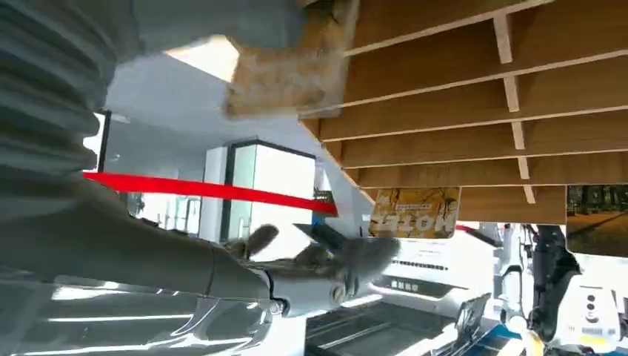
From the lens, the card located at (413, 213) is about 19.5 centimetres away.
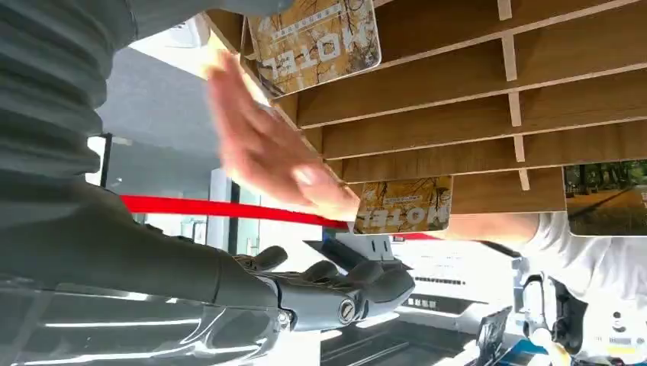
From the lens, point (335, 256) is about 132.2 centimetres away.
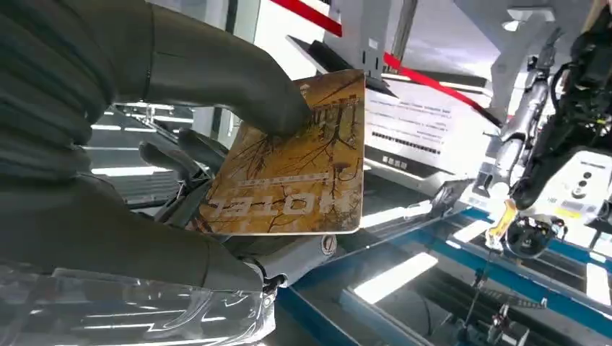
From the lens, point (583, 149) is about 140.7 centimetres away.
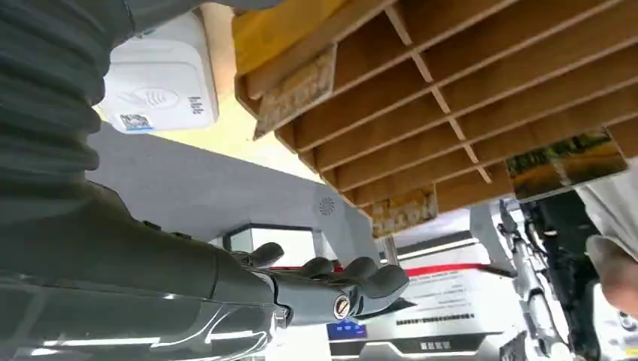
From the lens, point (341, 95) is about 21.6 centimetres away.
